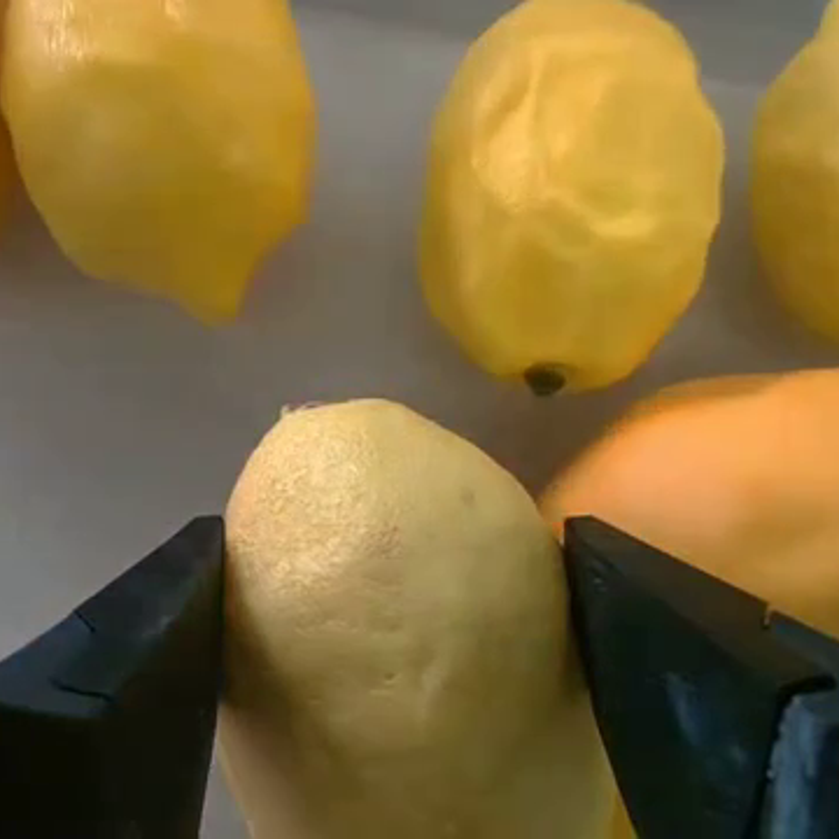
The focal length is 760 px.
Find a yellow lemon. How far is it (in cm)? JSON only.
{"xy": [154, 85], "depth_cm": 11.1}
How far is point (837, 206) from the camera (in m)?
0.121
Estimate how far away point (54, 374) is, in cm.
15.2
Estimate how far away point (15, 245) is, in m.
0.154
